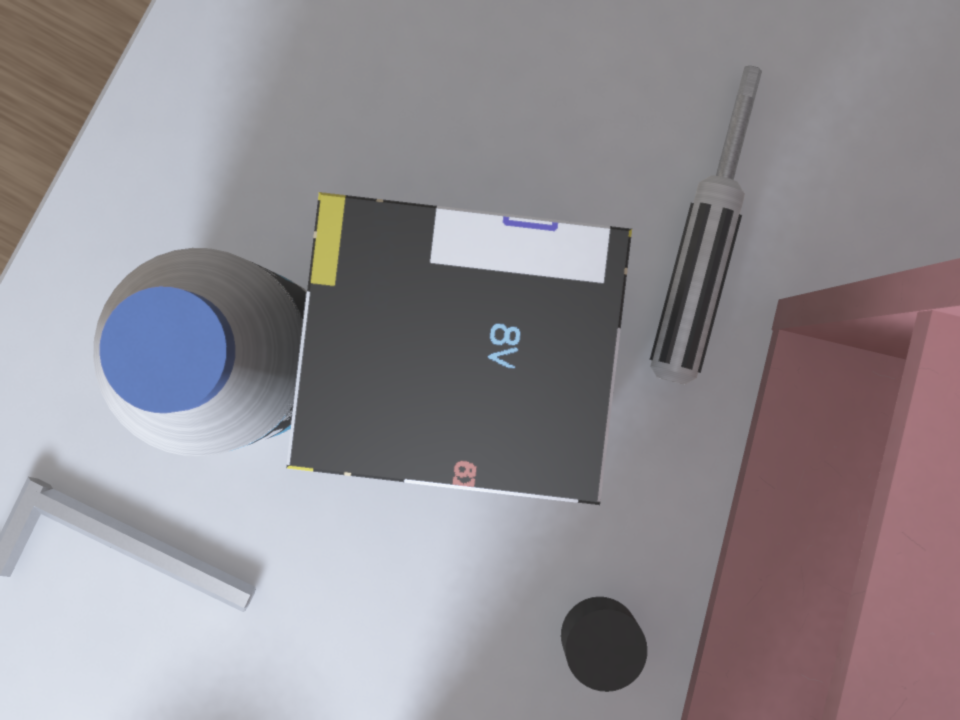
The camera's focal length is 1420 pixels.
[request] Are the camera and the cap seen at column 603, row 644 less than 30 centimeters apart?
[reply] no
[request] Estimate the distance between the camera and the bottle seen at column 201, row 351.
[reply] approximately 33.6 centimeters
[request] Less than 24 centimeters between the lens and the box seen at column 459, row 348?
[reply] no
